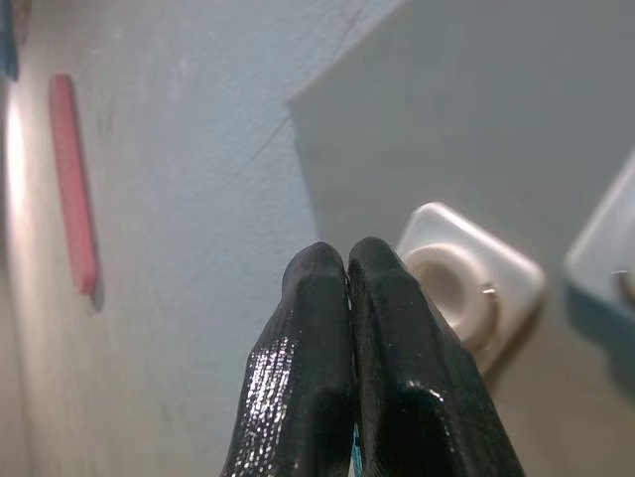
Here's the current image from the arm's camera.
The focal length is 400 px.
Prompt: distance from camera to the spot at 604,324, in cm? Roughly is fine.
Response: around 9 centimeters

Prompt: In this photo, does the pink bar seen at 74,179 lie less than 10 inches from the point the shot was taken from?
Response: no

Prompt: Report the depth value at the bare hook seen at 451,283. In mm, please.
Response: around 113 millimeters

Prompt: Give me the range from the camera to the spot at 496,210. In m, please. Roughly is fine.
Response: around 0.11 meters

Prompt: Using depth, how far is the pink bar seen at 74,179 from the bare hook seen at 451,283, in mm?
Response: around 490 millimeters

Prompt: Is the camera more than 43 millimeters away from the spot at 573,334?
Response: yes

